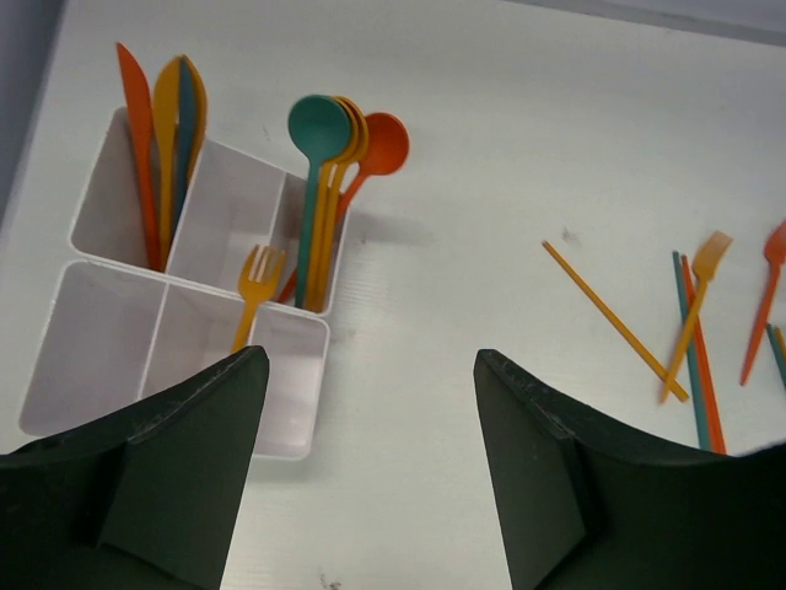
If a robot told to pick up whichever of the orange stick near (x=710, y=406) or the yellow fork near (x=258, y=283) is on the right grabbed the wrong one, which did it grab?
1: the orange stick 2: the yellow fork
2
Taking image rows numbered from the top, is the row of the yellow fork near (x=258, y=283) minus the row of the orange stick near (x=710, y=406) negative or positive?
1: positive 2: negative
2
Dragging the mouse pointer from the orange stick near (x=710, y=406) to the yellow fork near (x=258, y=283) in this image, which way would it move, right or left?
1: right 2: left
2
